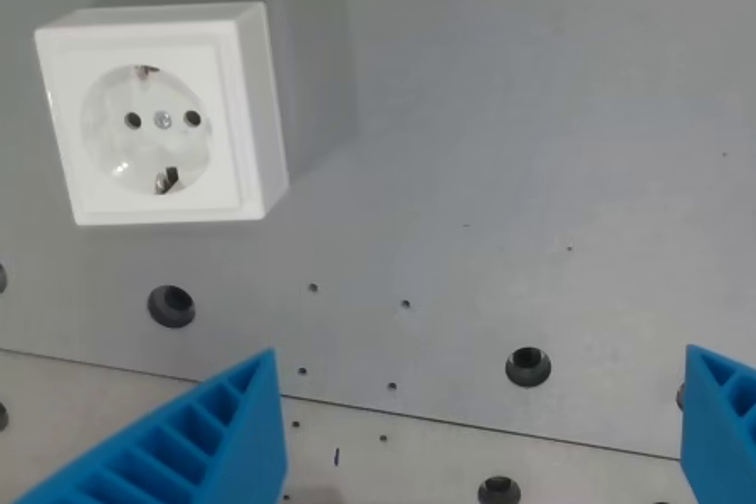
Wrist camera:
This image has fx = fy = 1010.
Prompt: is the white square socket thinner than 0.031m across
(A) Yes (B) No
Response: B

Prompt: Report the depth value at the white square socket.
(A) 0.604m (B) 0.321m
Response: B

